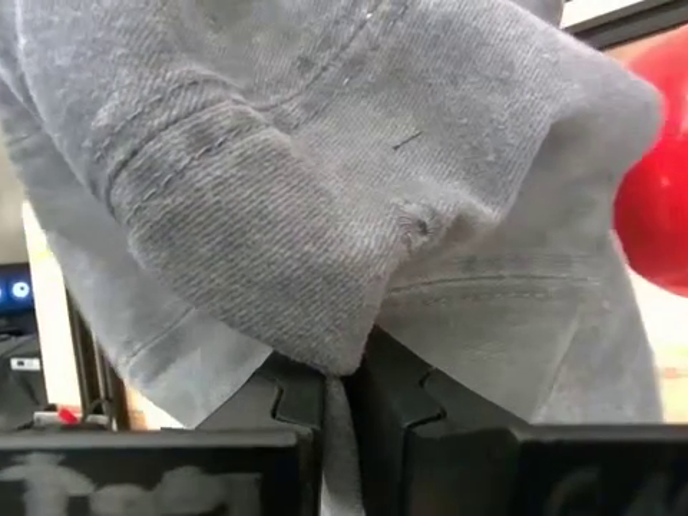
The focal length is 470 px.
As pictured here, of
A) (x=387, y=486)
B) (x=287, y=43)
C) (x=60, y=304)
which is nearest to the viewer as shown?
(x=387, y=486)

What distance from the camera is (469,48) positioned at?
4.03 inches

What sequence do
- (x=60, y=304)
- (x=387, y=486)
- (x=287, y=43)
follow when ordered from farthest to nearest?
(x=60, y=304) → (x=287, y=43) → (x=387, y=486)

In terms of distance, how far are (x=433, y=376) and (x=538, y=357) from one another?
0.180 feet

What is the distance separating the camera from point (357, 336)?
0.265ft

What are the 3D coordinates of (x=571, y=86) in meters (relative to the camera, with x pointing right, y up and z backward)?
(0.049, 0.037, -0.106)

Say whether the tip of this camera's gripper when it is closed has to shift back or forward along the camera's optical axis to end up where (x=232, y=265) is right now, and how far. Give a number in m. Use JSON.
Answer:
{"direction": "back", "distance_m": 0.033}

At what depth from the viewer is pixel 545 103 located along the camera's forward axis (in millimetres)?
104

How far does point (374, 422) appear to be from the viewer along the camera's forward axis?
0.08 m

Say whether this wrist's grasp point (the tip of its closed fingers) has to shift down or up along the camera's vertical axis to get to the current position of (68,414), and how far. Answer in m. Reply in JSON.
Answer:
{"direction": "down", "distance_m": 0.205}

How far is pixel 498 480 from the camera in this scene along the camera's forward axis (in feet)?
0.14

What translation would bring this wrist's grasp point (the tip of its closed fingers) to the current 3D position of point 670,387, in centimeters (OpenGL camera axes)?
(22.8, -7.3, -24.1)

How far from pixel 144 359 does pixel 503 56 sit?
0.361 feet

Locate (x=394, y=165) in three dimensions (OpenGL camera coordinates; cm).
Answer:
(1.0, 1.9, -9.7)

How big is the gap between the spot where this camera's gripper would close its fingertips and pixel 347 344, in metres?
0.03

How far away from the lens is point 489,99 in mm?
103

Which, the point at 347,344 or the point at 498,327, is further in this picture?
the point at 498,327

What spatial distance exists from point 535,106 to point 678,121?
12.3 centimetres

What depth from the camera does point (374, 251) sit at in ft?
0.27

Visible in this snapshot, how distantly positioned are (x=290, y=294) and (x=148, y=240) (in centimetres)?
2.6

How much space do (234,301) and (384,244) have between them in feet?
0.09

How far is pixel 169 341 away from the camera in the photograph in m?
0.11

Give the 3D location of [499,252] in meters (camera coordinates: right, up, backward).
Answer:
(0.036, 0.001, -0.113)

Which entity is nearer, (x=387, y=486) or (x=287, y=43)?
(x=387, y=486)

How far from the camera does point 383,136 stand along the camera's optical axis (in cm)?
9.9

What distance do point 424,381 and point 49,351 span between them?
75.7 centimetres
